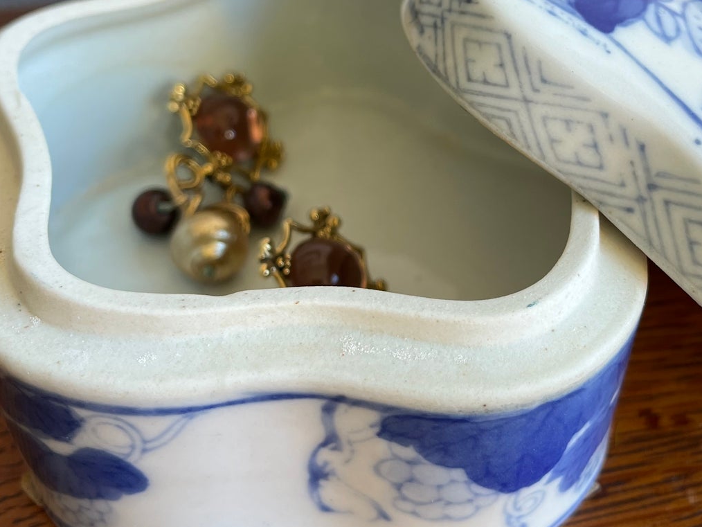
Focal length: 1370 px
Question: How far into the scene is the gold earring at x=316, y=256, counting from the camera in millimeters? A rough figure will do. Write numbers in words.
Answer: Two hundred eight millimetres.

